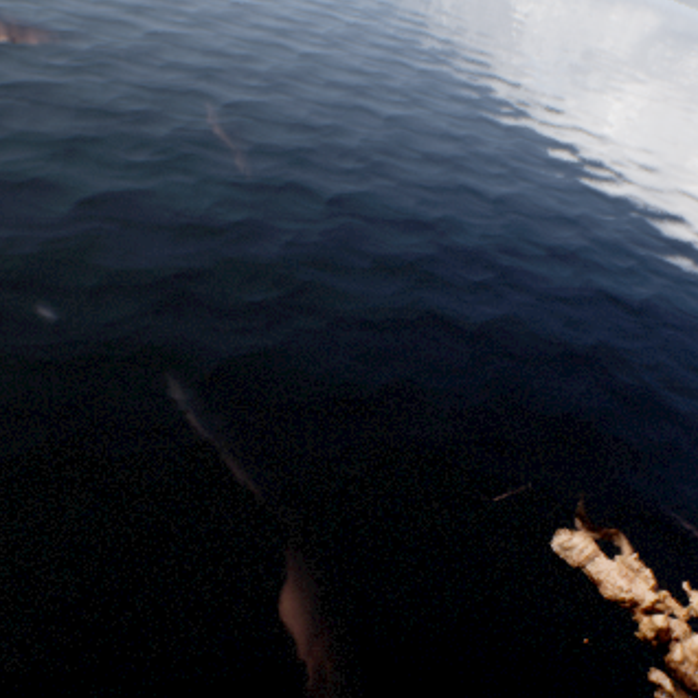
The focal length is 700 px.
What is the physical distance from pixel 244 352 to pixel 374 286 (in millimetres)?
14087

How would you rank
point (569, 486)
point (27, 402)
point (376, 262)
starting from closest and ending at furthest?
point (27, 402) → point (569, 486) → point (376, 262)

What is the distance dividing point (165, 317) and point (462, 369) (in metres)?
18.6

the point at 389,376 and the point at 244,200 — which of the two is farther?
the point at 244,200

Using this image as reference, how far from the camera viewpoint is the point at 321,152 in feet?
236

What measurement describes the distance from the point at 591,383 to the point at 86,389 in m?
32.7

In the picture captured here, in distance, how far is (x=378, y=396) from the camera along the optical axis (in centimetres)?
4114

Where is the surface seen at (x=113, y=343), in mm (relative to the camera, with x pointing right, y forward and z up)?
(-12526, 39332, 15)

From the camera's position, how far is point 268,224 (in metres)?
56.0

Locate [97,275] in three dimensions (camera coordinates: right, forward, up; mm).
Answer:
(-14828, 44480, 4033)

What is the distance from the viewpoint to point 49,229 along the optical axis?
47.5 meters

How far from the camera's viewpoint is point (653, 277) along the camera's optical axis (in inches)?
2686

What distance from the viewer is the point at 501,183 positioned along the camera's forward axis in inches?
3113

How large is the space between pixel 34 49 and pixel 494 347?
5398 cm

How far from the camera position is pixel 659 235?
79.0 metres

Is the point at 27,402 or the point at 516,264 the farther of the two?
the point at 516,264

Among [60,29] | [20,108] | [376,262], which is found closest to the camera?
[376,262]

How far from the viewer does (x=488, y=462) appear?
38499 mm

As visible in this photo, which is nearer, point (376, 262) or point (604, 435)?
point (604, 435)

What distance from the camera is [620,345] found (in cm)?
5447

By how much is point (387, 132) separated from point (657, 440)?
50452 mm

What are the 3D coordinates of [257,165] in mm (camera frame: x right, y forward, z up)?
(-7564, 65024, 15326)

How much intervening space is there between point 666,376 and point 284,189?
113 feet
